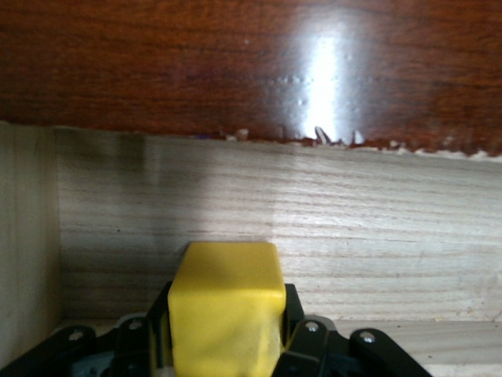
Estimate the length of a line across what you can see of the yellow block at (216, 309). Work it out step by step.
Physical size ≈ 4.7 cm
Edge pixels: (169, 309), (283, 309)
Size in the image = 283 − 169 = 114 px
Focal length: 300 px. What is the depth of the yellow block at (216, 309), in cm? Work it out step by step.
Depth = focal length × physical size ÷ size in the image = 300 × 4.7 ÷ 114 = 12.4 cm
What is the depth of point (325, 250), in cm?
18.4
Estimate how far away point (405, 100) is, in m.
0.086
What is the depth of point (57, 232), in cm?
16.3
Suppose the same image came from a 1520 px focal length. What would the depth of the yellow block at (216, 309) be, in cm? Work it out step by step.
Depth = focal length × physical size ÷ size in the image = 1520 × 4.7 ÷ 114 = 62.7 cm
